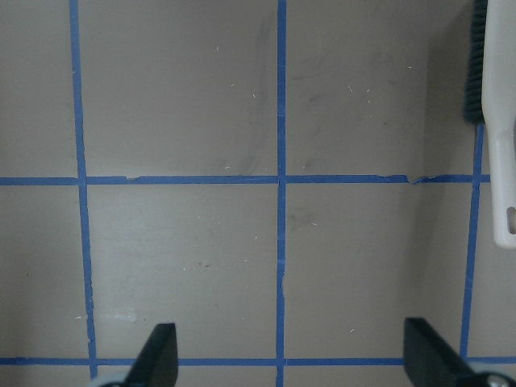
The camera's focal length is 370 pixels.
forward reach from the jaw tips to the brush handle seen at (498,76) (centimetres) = 24
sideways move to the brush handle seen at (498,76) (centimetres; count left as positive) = -23
